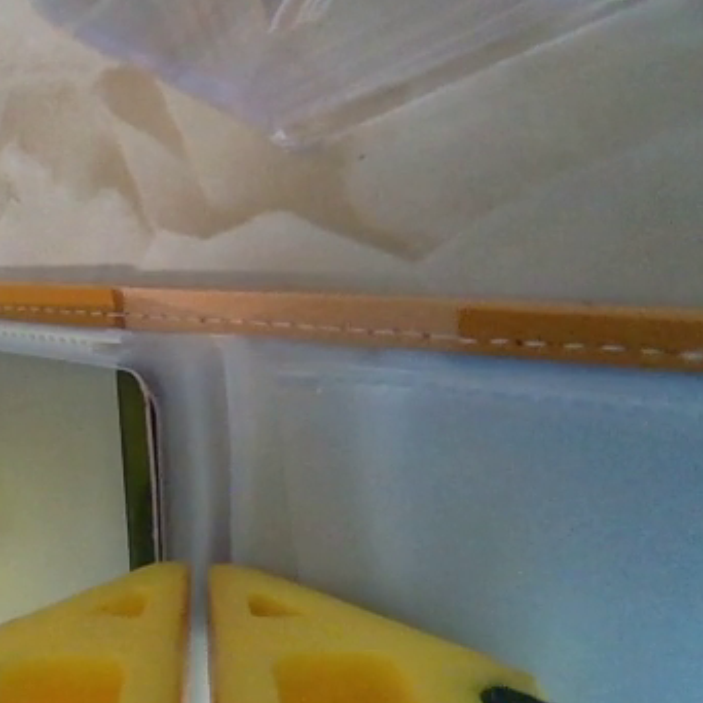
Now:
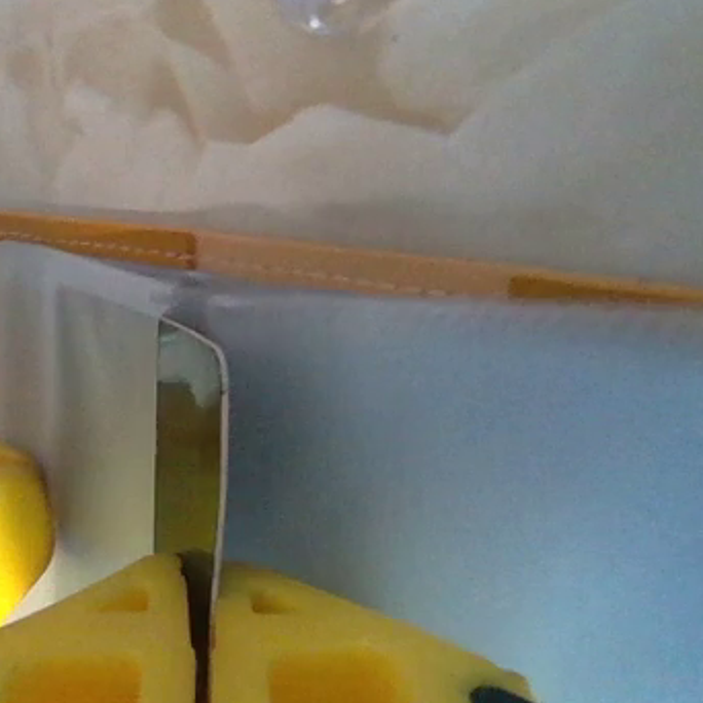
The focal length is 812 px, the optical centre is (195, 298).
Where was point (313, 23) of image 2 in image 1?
[278, 135]
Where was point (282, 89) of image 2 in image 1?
[240, 188]
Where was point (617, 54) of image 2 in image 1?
[592, 210]
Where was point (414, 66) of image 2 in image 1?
[382, 188]
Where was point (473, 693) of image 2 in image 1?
on the gripper
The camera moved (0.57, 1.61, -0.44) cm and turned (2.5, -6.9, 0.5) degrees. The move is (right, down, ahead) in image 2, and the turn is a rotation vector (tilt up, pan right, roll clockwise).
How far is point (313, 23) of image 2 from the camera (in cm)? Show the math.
In image 1: (278, 135)
Lens distortion: small
With the camera's turn undone = (278, 135) rotated by (-2.5, 6.9, -0.5) degrees = (376, 168)
Shift in y = 168 - 23 = 145 px
Pixels from centre = 168 - 298 = -130 px
Depth = (focal length * move down - pixels from centre * move ahead) / shift = (812 * 1.61 - (-130) * (-0.44)) / 145 = (1307.32 - 57.2) / 145 = 1250.12 / 145 = 8.6 cm
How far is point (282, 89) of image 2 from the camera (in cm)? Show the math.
In image 1: (240, 188)
Lens distortion: small
With the camera's turn undone = (240, 188) rotated by (-2.5, 6.9, -0.5) degrees = (338, 222)
Shift in y = 222 - 89 = 133 px
Pixels from centre = 222 - 298 = -76 px
Depth = (focal length * move down - pixels from centre * move ahead) / shift = (812 * 1.61 - (-76) * (-0.44)) / 133 = (1307.32 - 33.44) / 133 = 1273.88 / 133 = 9.6 cm
